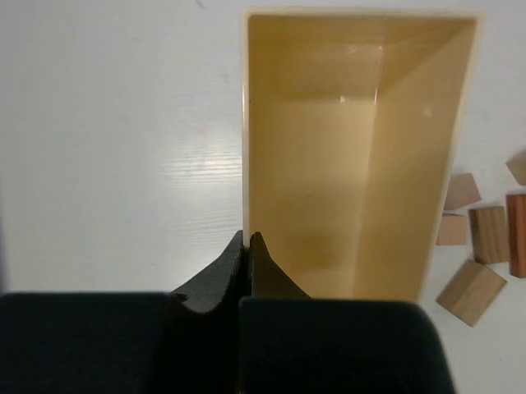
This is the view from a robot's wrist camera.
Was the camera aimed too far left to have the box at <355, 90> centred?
yes
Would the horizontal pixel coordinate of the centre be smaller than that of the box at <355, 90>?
yes
